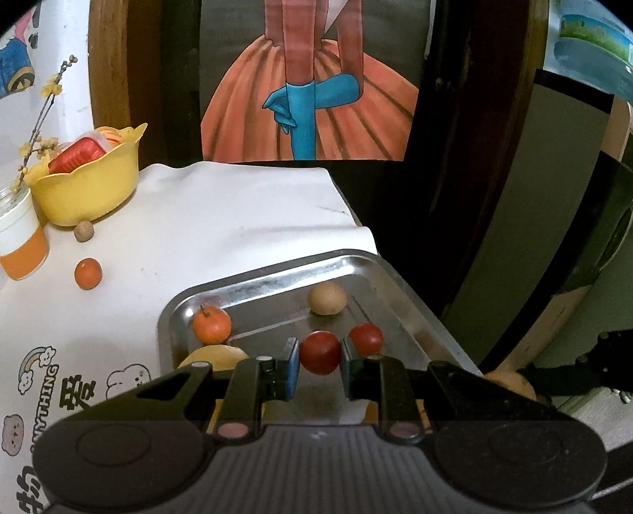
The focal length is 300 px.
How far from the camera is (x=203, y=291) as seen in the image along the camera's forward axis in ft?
0.758

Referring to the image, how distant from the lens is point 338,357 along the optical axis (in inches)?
5.34

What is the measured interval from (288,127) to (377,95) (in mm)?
263

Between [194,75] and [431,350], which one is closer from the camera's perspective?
[431,350]

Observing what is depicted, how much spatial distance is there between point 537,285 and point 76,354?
0.806 meters

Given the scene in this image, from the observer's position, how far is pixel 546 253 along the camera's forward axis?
0.514 meters

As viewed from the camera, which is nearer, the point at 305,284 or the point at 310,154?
the point at 305,284

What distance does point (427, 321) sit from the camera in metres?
0.217

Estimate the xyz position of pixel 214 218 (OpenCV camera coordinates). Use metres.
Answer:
(-0.131, -0.070, 0.346)

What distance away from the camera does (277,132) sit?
2.274 feet

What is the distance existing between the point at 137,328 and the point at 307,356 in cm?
16.5

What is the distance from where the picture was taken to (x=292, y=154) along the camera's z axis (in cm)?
74.4

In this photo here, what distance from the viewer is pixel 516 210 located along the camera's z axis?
591 millimetres

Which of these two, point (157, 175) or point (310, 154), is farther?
point (310, 154)

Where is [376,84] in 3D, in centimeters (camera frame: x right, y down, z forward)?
(15.6, -51.2, 66.1)

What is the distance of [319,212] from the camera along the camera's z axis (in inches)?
14.77

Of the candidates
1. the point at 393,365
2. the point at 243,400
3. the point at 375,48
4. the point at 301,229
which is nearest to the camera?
the point at 243,400

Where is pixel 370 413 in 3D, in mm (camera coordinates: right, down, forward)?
(33, 90, 173)

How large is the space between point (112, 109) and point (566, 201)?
89.9 centimetres

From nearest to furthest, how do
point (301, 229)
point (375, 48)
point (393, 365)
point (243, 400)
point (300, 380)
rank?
1. point (243, 400)
2. point (393, 365)
3. point (300, 380)
4. point (301, 229)
5. point (375, 48)

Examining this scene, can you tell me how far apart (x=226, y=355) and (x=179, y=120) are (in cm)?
68.2

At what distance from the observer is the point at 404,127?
2.519 feet

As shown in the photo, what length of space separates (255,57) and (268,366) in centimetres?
71.2
